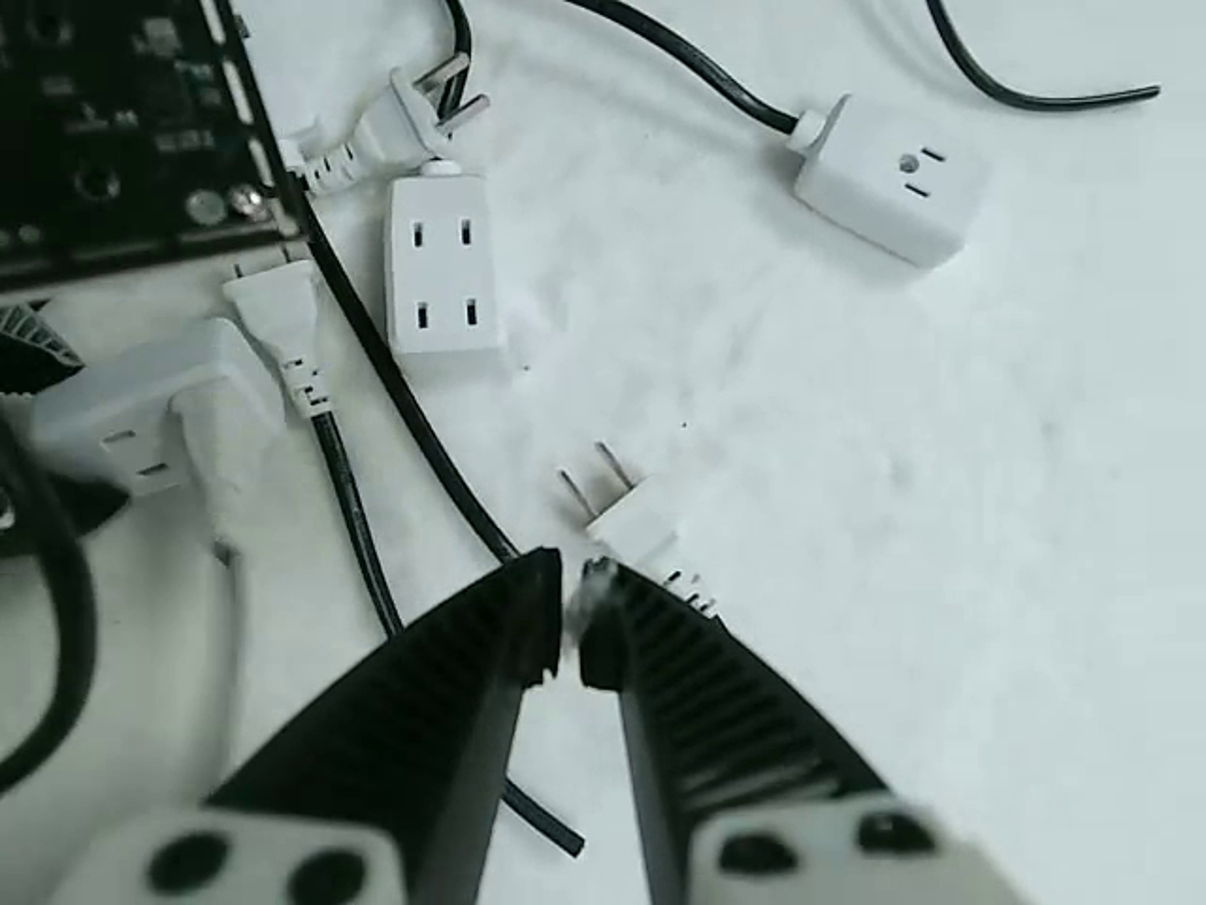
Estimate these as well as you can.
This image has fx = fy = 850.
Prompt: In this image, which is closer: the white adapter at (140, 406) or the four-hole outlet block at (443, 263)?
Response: Should be the white adapter.

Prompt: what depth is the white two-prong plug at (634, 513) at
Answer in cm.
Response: Close to 21.7 centimeters.

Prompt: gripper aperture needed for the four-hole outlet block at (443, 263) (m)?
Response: 0.027 meters wide.

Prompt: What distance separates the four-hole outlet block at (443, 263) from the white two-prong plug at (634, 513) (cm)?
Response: It's about 7.9 centimeters.

